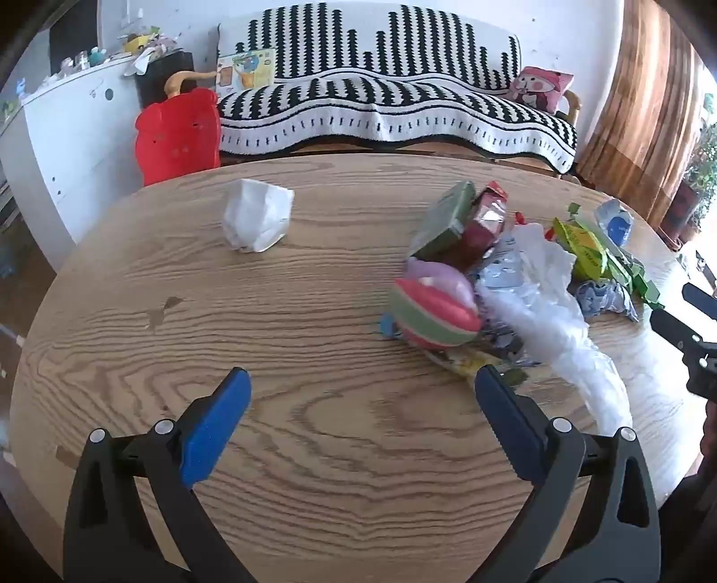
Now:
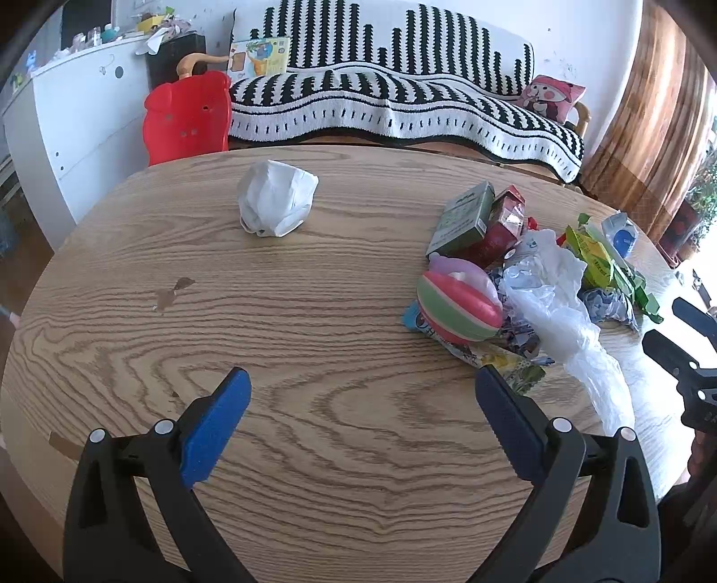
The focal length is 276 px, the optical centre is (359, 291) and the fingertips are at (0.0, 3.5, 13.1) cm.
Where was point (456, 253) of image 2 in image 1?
[435, 255]
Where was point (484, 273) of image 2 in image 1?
[460, 276]
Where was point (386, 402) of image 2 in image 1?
[363, 411]
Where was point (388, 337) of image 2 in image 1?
[365, 345]
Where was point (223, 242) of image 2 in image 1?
[208, 260]
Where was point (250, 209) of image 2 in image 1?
[230, 226]
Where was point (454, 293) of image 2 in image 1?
[424, 300]
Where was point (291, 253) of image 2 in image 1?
[272, 267]
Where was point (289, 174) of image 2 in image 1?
[263, 191]
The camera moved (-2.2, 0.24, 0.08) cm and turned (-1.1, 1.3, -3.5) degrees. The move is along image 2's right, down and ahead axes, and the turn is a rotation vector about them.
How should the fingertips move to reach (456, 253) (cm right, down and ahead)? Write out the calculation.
In image 1: (435, 255)
Lens distortion: too large to triangulate
Depth by eye ≈ 20.7 cm
Right of the camera ≈ 7.7 cm
Down from the camera ≈ -3.0 cm
Offset = (right, down, depth) - fingertips = (7.7, -3.0, 20.7) - (0.0, 3.5, 13.1) = (7.7, -6.5, 7.6) cm
Would closing now pinch that exact spot? no
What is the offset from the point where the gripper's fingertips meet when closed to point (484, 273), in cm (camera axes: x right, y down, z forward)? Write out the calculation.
In image 1: (460, 276)
Lens distortion: too large to triangulate
Depth by eye ≈ 15.8 cm
Right of the camera ≈ 7.7 cm
Down from the camera ≈ -1.1 cm
Offset = (right, down, depth) - fingertips = (7.7, -1.1, 15.8) - (0.0, 3.5, 13.1) = (7.7, -4.6, 2.7) cm
Would closing now pinch that exact spot? no
